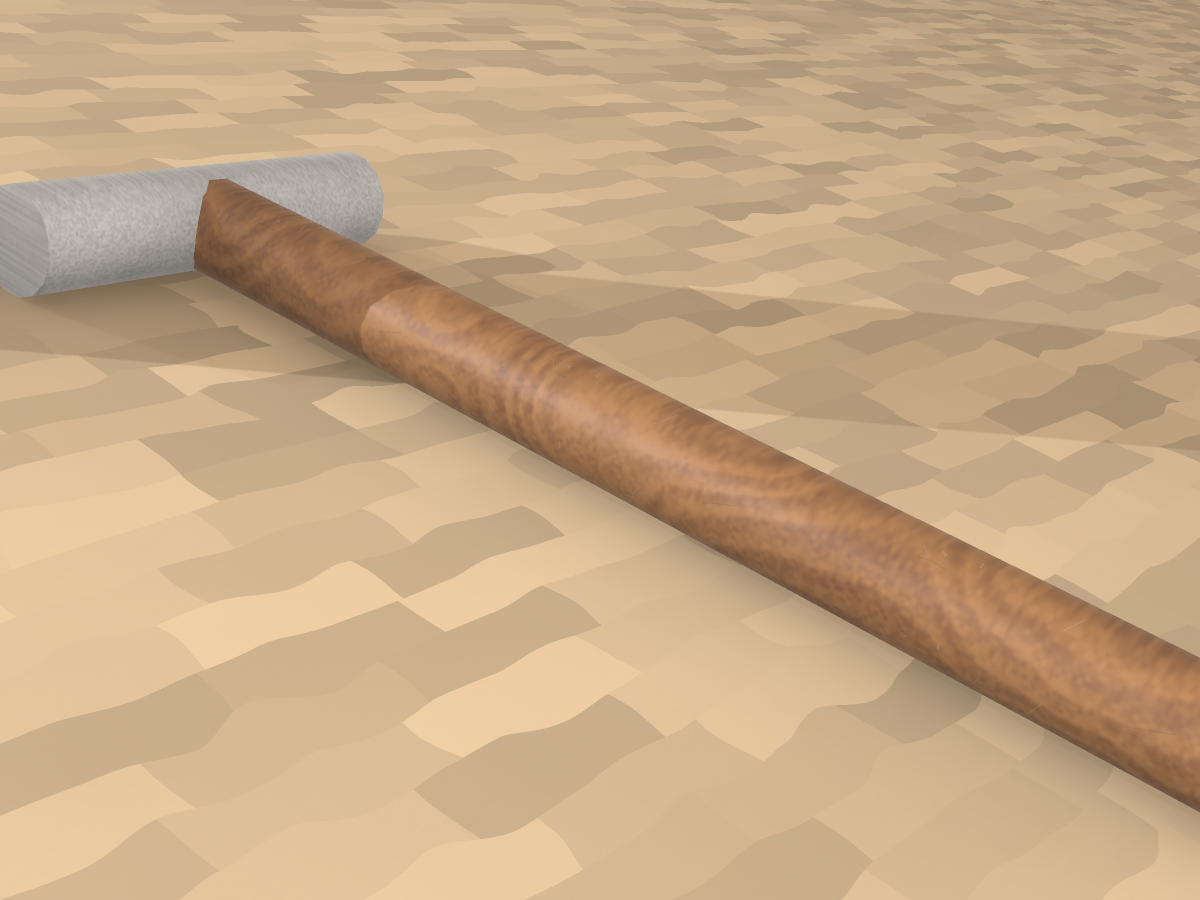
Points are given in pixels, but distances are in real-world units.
The straight-line distance between the spot at pixel 648,6 and the spot at pixel 531,187 is 46.4 centimetres.
The camera sees the spot at pixel 531,187 at a depth of 55.9 centimetres.
As far as I can tell, the spot at pixel 460,285 is 45.2 centimetres from the camera.
Checking the spot at pixel 1159,446 against the spot at pixel 648,6, the farther from the camera turns out to be the spot at pixel 648,6.
As far as I can tell, the spot at pixel 625,636 is 29.8 centimetres from the camera.
The spot at pixel 514,393 lies at roughly 34.8 centimetres from the camera.
Measured from the camera, the spot at pixel 230,231 is 39.3 centimetres away.
